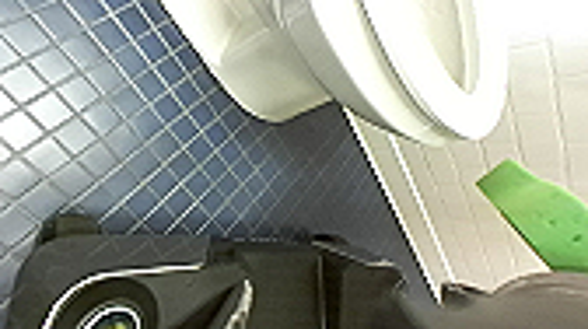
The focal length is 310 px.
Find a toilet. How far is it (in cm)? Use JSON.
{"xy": [400, 57], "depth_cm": 34.7}
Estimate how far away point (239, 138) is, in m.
0.707
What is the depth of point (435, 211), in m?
1.023
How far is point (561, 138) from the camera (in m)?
0.651
